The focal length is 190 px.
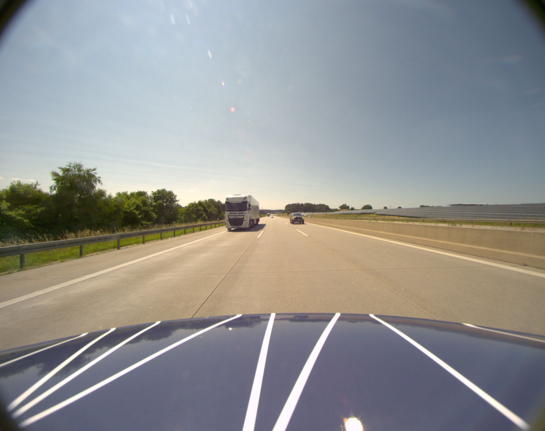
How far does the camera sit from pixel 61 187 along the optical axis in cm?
2464

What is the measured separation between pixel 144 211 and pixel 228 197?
32.8m

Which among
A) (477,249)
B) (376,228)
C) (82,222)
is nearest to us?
(477,249)

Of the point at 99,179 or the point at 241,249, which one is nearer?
the point at 241,249

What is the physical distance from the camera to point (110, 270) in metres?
6.46

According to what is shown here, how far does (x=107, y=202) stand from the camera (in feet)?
93.1

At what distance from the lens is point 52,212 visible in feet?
79.8

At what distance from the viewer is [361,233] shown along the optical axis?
14300 mm

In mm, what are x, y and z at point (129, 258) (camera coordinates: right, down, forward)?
(-6155, 1751, 8194)

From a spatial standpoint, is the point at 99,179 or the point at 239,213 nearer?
the point at 239,213

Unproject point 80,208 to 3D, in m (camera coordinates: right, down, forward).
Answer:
(-27.05, -1.35, 26.76)

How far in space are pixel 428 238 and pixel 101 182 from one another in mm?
38347

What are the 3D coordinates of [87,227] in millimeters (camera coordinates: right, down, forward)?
(-25613, 1364, 26346)

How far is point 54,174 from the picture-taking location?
26045 millimetres

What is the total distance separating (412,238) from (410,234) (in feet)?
0.62

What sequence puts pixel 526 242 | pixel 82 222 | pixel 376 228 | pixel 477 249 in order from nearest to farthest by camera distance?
pixel 526 242
pixel 477 249
pixel 376 228
pixel 82 222

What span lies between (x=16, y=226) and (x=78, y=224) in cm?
564

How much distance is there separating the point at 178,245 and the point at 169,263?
15.6 feet

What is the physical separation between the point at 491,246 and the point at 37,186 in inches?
1681

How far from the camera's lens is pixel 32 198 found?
23907 mm

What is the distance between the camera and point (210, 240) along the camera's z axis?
43.6 feet

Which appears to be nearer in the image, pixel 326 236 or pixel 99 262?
pixel 99 262

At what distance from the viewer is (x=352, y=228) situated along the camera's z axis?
16321 millimetres
